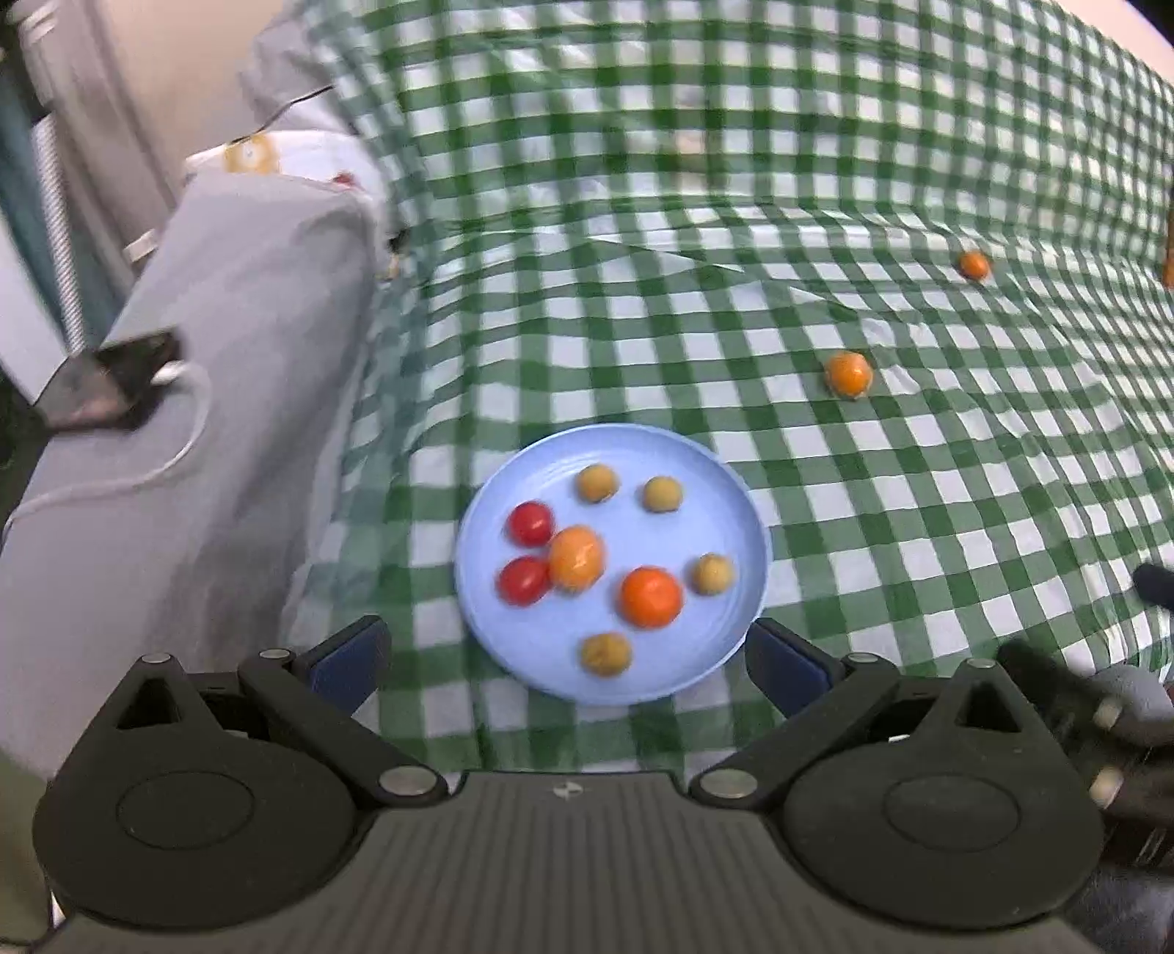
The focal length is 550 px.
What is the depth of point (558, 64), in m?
0.467
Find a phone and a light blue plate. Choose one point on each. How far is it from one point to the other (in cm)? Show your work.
Phone: at (108, 379), depth: about 25.2 cm
Light blue plate: at (532, 641), depth: about 32.2 cm
Offset across the image: about 32.1 cm
Depth offset = 32.2 - 25.2 = 7.0 cm
Total distance = sqrt(offset across the image^2 + depth offset^2) = sqrt(32.1^2 + 7.0^2) = 32.9 cm
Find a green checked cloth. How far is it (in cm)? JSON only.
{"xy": [650, 210], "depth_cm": 58.3}
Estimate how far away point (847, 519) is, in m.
0.357
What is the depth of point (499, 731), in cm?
29.5
